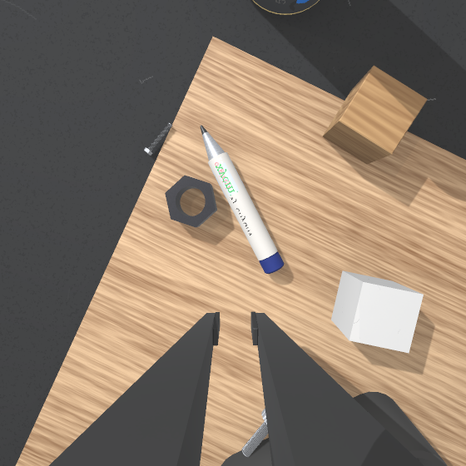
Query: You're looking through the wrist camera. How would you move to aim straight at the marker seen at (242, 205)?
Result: 0.4 centimeters to the right, then 5.4 centimeters up
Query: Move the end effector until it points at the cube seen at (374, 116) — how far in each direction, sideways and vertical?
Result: 6.7 centimeters to the right, then 9.8 centimeters up
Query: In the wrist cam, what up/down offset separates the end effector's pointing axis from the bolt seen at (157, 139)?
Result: 9.2 centimeters up
